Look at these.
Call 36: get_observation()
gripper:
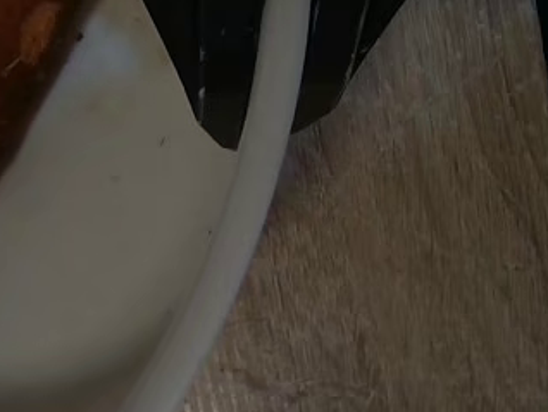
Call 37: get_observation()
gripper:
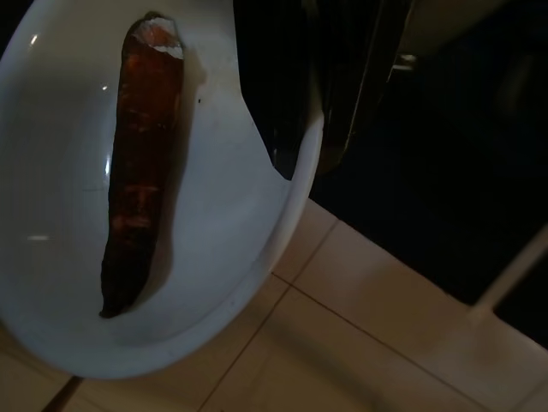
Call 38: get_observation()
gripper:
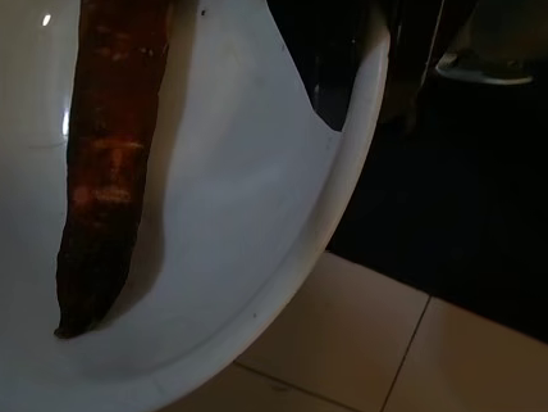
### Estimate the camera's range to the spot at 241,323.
8.0 centimeters

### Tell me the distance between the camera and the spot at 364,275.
67.7 centimeters

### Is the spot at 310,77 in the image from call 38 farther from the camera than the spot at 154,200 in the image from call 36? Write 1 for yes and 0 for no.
0

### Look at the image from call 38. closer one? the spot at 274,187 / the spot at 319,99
the spot at 319,99

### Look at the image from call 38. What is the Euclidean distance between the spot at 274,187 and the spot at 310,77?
4.0 centimeters

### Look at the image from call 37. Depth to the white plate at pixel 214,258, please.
11.6 centimeters

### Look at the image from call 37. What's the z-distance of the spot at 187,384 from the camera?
86.3 centimeters

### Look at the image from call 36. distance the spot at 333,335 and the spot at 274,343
1.4 centimeters

